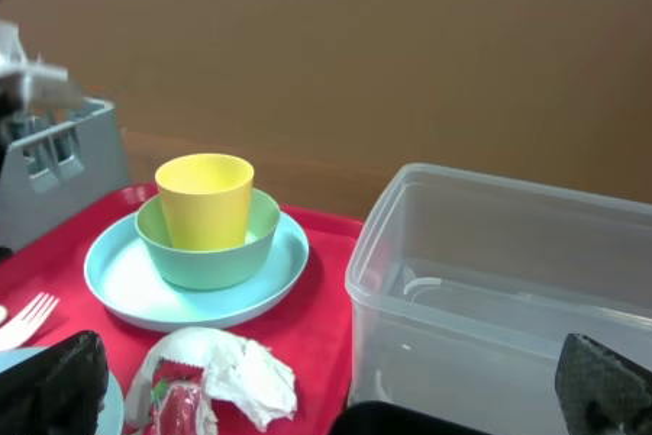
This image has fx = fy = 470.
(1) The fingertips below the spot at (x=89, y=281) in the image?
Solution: Yes.
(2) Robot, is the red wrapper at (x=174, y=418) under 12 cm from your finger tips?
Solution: No.
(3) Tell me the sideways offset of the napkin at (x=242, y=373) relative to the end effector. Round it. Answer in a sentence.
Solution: Lining my fingers up with the napkin at (x=242, y=373) takes a sideways move of 5 cm left.
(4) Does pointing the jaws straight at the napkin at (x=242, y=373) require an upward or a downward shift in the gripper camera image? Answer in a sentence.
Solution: Aiming the end effector at the napkin at (x=242, y=373) requires, in the camera image, a move down.
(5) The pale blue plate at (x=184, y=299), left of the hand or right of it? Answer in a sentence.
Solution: In the photo, the pale blue plate at (x=184, y=299) is found to the left of the gripper.
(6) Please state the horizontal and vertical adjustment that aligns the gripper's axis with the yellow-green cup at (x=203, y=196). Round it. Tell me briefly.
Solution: Move the gripper 10 cm left and 8 cm down.
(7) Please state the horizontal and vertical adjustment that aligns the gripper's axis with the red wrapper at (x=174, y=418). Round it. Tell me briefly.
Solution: You'd move 8 cm left and 14 cm down.
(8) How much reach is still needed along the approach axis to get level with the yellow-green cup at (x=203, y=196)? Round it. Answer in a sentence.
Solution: The yellow-green cup at (x=203, y=196) lies ahead of the gripper tips, along the gripper axis, by 24 cm.
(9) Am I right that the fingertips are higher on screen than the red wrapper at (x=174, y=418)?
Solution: Yes.
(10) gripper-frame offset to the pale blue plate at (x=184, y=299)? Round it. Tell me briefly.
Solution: Shift 12 cm left, 17 cm down and 22 cm forward.
